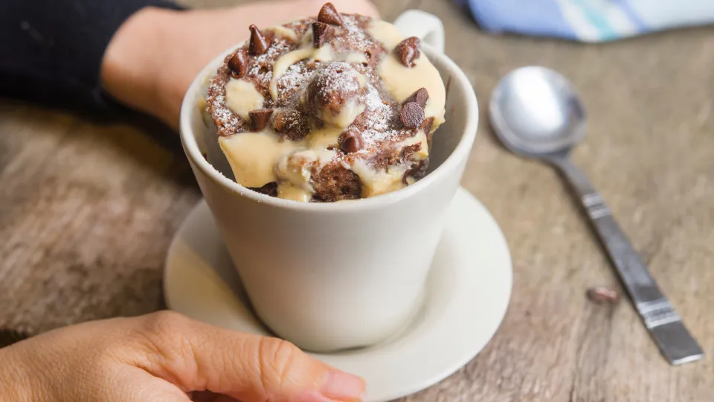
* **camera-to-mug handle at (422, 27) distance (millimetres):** 297
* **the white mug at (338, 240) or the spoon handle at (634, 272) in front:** white mug
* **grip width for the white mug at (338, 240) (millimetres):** 94
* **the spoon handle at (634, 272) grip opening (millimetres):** 11
